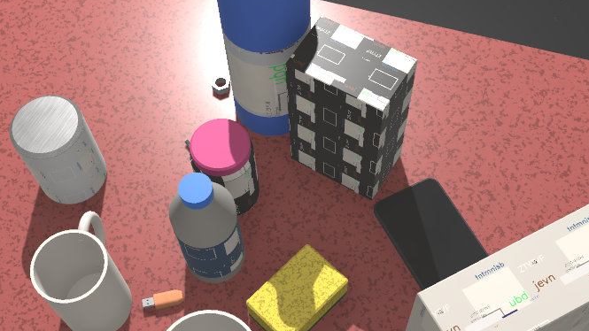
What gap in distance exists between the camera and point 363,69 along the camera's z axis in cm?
72.8

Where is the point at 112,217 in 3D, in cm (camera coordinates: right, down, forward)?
(-19.5, 5.6, 86.2)

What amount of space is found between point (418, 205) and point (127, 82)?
0.37 m

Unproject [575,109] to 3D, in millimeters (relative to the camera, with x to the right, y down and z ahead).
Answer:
(309, -62, 910)

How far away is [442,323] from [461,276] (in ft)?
0.11

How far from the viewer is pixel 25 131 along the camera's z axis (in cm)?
78.8

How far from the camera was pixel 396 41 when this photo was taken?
0.96 meters

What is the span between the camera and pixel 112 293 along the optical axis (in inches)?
29.47

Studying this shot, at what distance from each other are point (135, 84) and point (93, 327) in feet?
1.00

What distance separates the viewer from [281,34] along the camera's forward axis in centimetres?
75.0

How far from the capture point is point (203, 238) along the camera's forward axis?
72.8cm

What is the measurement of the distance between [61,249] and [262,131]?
26.0cm

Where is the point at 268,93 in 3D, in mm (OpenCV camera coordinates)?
(-26, -74, 830)

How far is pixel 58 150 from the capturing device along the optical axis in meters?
0.78

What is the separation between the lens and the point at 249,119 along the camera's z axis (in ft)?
2.92

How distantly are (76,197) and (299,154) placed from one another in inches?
9.57

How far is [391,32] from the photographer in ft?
3.18
